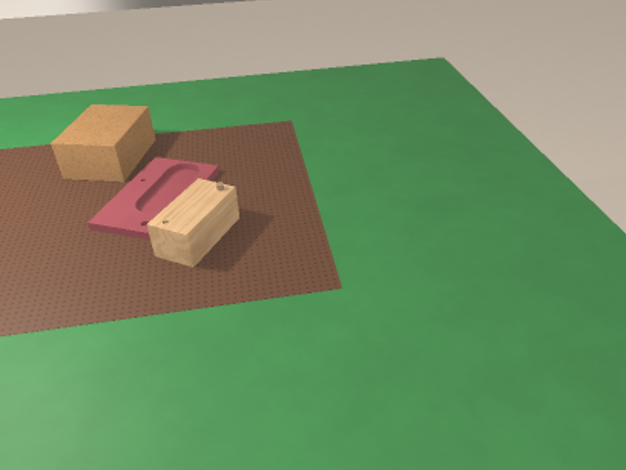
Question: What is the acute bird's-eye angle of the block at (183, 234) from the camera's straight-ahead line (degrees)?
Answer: 26

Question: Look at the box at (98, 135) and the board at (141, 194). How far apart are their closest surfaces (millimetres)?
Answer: 20

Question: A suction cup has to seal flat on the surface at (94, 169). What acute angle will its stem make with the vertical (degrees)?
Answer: 90

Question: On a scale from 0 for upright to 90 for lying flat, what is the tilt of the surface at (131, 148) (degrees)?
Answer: 0

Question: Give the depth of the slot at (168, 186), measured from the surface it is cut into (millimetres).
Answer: 10

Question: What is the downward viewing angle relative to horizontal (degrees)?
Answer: 37

